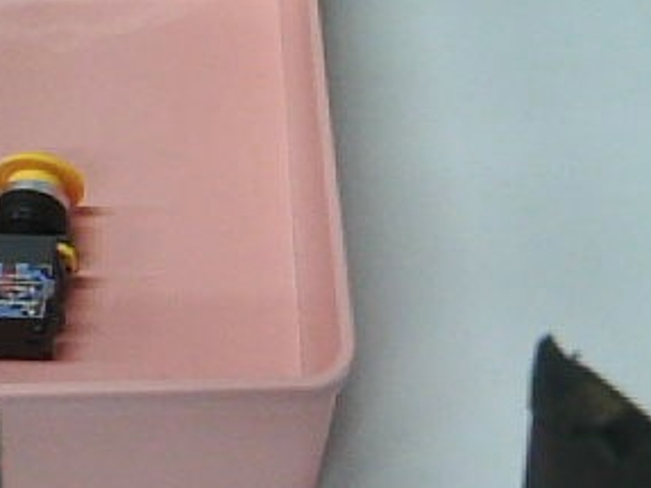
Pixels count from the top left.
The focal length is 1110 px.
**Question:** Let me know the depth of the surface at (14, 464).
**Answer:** 34.0 cm

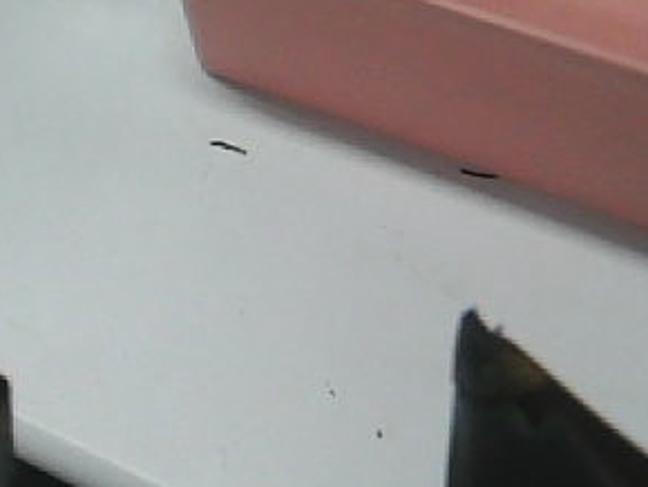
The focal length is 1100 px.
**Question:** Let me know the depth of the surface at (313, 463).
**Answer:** 38.2 cm

